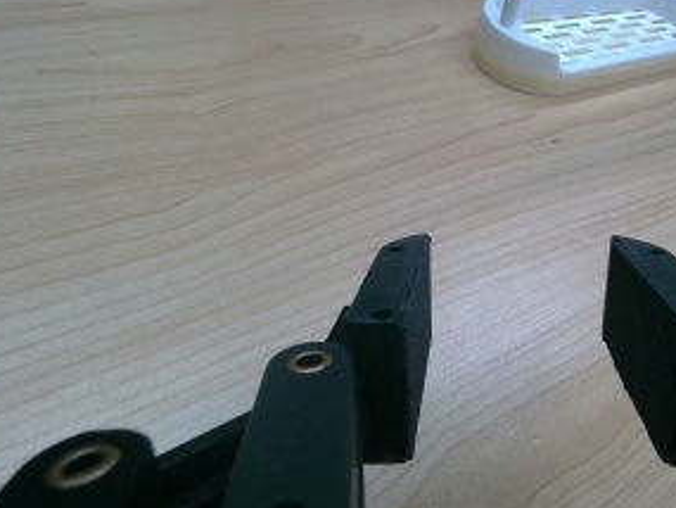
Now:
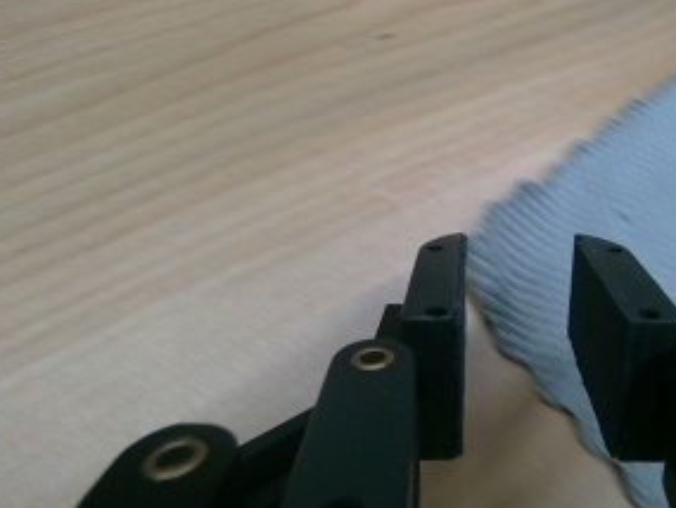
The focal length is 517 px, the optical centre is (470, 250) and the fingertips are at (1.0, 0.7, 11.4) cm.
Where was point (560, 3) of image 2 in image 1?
[663, 128]
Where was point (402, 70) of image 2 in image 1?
[571, 162]
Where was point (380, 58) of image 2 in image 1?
[556, 154]
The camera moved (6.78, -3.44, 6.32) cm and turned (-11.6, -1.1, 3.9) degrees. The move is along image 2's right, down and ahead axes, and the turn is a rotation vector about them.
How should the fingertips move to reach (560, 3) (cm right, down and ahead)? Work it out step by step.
Same point in image 1: (663, 128)
Lens distortion: small
Corrected for the turn = (663, 128) rotated by (11.6, 1.1, -3.9) degrees = (676, -6)
Parallax in x = 676 − 560 = 116 px
Pixels from centre = 676 − 470 = 206 px
Depth = (focal length × move right − pixels from centre × move ahead) / parallax = (517 × 6.78 − 206 × 6.32) / 116 = (3505.26 − 1301.92) / 116 = 2203.34 / 116 = 19.0 cm
Right of the camera = (x − centre x) × depth / focal length = (560 − 470) × 19.0 / 517 = 3.3 cm
Down from the camera = (y − centre y) × depth / focal length = (3 − 250) × 19.0 / 517 = -9.1 cm
From the fingertips = (right, down, depth) − fingertips = (3.3, -9.1, 19.0) − (1.0, 0.7, 11.4) = (2.3, -9.8, 7.6) cm
Would the fingertips close on that exact spot? no
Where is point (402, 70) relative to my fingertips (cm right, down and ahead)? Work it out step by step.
Same point in image 1: (571, 162)
Lens distortion: small
Corrected for the turn = (571, 162) rotated by (11.6, 1.1, -3.9) degrees = (577, 41)
Parallax in x = 577 − 402 = 175 px
Pixels from centre = 577 − 470 = 107 px
Depth = (focal length × move right − pixels from centre × move ahead) / parallax = (517 × 6.78 − 107 × 6.32) / 175 = (3505.26 − 676.24) / 175 = 2829.02 / 175 = 16.2 cm
Right of the camera = (x − centre x) × depth / focal length = (402 − 470) × 16.2 / 517 = -2.1 cm
Down from the camera = (y − centre y) × depth / focal length = (70 − 250) × 16.2 / 517 = -5.6 cm
From the fingertips = (right, down, depth) − fingertips = (-2.1, -5.6, 16.2) − (1.0, 0.7, 11.4) = (-3.1, -6.3, 4.8) cm
Would the fingertips close on that exact spot? no
